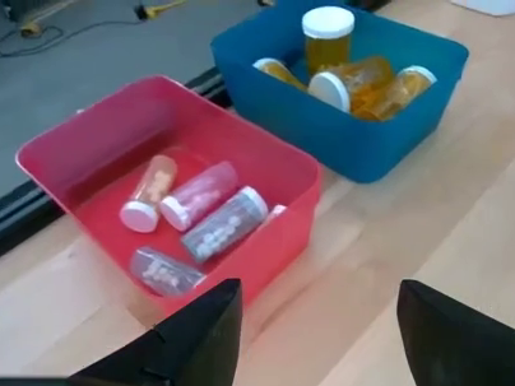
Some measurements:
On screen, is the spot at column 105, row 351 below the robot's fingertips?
yes
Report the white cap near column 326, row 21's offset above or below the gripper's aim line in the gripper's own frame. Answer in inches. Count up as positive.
4.3
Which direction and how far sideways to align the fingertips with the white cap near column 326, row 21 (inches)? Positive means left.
-1.1
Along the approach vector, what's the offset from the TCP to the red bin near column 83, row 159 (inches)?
8.6
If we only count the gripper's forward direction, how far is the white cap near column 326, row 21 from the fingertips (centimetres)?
31.1
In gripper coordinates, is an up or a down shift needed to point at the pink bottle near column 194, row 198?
down
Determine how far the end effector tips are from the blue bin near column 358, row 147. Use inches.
8.4
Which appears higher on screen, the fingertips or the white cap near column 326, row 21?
the white cap near column 326, row 21
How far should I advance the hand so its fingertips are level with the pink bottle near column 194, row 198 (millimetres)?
198
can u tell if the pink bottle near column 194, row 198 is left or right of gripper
left
